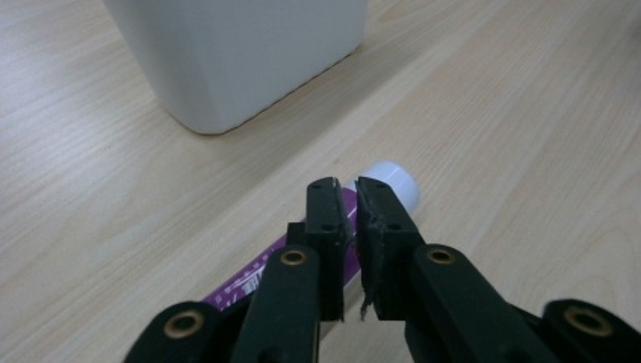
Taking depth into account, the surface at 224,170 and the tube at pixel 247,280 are 0.091 m apart.
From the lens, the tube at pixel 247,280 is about 0.098 m away.
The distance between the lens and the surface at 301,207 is 0.163 m.
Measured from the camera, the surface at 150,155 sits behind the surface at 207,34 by 0.039 m.
